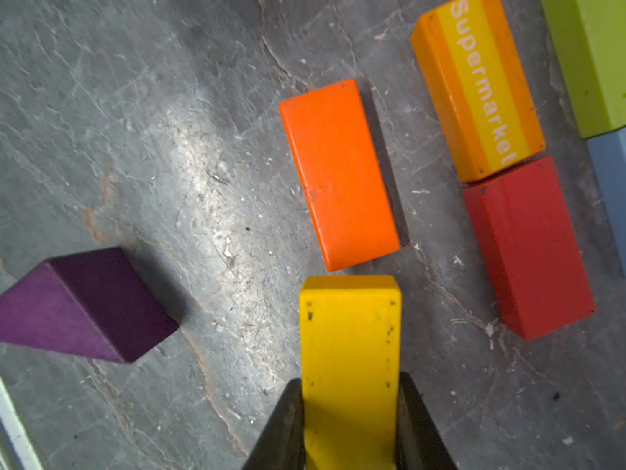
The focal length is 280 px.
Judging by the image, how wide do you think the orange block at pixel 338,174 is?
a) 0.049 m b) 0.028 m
b

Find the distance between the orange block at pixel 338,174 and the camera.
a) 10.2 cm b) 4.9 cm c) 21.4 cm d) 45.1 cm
a

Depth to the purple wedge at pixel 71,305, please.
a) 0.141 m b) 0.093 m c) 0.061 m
b

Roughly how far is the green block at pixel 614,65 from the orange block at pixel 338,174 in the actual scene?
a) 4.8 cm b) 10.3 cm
b

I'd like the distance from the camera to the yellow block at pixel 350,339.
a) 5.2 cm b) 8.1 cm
b

